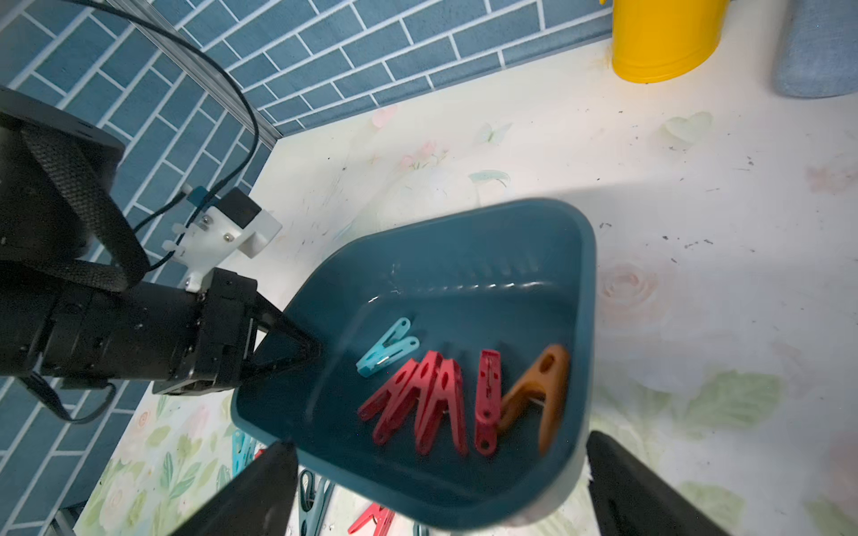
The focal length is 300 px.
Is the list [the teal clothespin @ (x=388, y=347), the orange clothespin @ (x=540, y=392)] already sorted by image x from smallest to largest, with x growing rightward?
Yes

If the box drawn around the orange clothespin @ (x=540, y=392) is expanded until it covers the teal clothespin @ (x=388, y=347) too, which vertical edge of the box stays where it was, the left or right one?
Right

